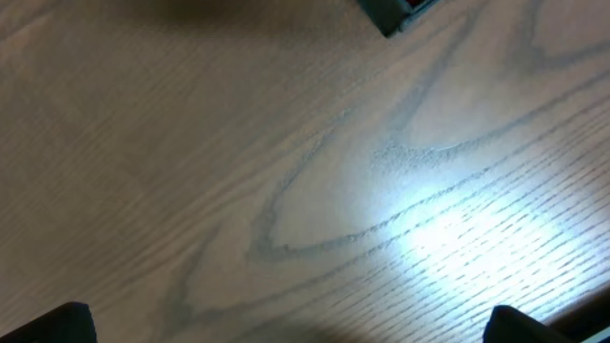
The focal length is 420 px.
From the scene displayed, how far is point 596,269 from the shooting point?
288 mm

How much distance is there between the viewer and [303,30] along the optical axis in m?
0.266

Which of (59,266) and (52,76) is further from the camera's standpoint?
(59,266)

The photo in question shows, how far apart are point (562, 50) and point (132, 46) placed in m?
0.268

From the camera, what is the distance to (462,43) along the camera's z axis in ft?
0.857

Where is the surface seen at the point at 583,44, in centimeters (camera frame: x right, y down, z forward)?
(16.4, -7.5, 25.7)

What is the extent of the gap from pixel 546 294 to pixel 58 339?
12.07 inches

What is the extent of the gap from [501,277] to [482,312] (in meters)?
0.029

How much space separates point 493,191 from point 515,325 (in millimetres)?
213

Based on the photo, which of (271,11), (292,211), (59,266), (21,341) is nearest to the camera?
(21,341)

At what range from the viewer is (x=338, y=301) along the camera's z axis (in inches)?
12.10

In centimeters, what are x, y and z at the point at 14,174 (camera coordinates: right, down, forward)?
(-21.6, 0.2, 30.3)

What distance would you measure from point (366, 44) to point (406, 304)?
18.1cm

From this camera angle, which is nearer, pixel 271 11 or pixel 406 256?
pixel 271 11

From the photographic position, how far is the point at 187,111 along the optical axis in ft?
0.928

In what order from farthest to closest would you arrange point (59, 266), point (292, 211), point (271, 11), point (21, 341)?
point (59, 266) → point (292, 211) → point (271, 11) → point (21, 341)

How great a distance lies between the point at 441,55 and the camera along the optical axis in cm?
26.4

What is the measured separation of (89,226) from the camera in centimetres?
30.8

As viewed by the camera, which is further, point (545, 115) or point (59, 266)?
point (59, 266)

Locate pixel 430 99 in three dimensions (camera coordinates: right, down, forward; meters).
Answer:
(0.078, -0.045, 0.270)

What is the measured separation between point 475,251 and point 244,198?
0.161 metres

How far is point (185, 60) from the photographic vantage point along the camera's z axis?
275mm

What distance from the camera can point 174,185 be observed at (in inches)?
11.64
